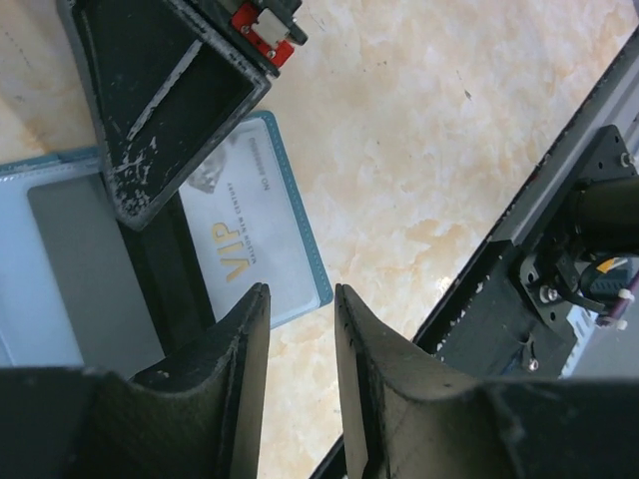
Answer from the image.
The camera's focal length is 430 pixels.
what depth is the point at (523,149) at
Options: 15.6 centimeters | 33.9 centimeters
33.9 centimeters

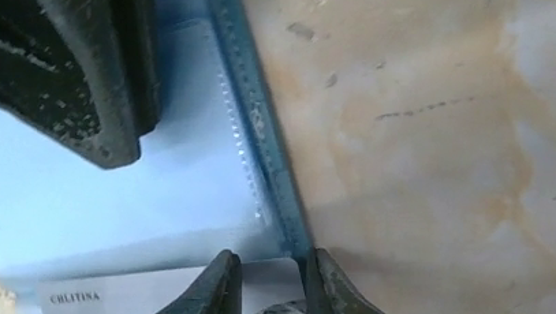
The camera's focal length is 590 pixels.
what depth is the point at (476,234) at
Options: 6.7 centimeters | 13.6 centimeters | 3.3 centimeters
13.6 centimeters

